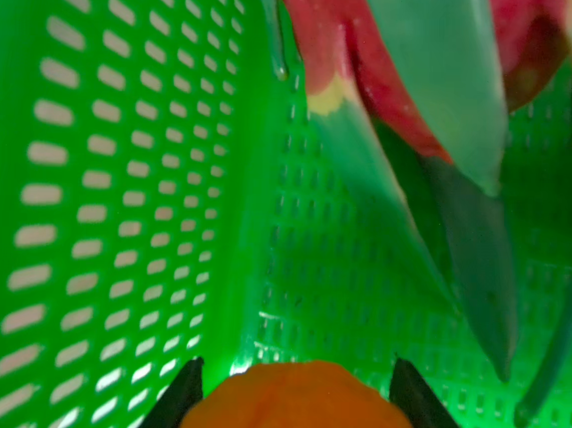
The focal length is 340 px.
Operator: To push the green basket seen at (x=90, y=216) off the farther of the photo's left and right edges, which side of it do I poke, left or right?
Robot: left
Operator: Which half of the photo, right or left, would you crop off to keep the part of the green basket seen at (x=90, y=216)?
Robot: right
